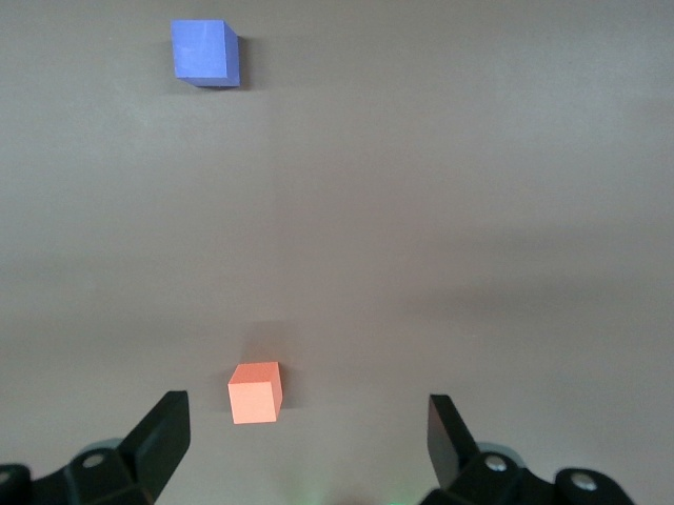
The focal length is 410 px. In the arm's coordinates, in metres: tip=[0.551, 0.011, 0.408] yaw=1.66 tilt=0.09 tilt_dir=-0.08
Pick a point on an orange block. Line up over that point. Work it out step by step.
Orange block: at (256, 394)
Spot straight below the gripper: (333, 235)
Offset right in the image ≈ -0.107 m
Offset up in the image ≈ -0.213 m
Image right, in the arm's axes = (cos(yaw), sin(yaw)) = (cos(1.66), sin(1.66)) = (-0.089, 0.996)
Image up, in the arm's axes = (-sin(yaw), cos(yaw)) = (-0.996, -0.089)
Move = offset right × image right + offset up × image up = -0.107 × (-0.089, 0.996) + (-0.213) × (-0.996, -0.089) = (0.222, -0.088) m
New position = tip + move = (0.551, 0.011) + (0.222, -0.088) = (0.773, -0.077) m
Length of the move = √(0.222² + (-0.088)²) = 0.239 m
Lined up already (within 0.02 m)? 0.239 ≥ 0.02, so no
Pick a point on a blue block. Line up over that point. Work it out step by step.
Blue block: at (204, 42)
Spot straight below the gripper: (333, 235)
Offset right in the image ≈ -0.142 m
Offset up in the image ≈ 0.233 m
Image right, in the arm's axes = (cos(yaw), sin(yaw)) = (cos(1.66), sin(1.66)) = (-0.089, 0.996)
Image up, in the arm's axes = (-sin(yaw), cos(yaw)) = (-0.996, -0.089)
Move = offset right × image right + offset up × image up = -0.142 × (-0.089, 0.996) + 0.233 × (-0.996, -0.089) = (-0.219, -0.162) m
New position = tip + move = (0.551, 0.011) + (-0.219, -0.162) = (0.332, -0.151) m
Length of the move = √((-0.219)² + (-0.162)²) = 0.272 m
Lined up already (within 0.02 m)? 0.272 ≥ 0.02, so no
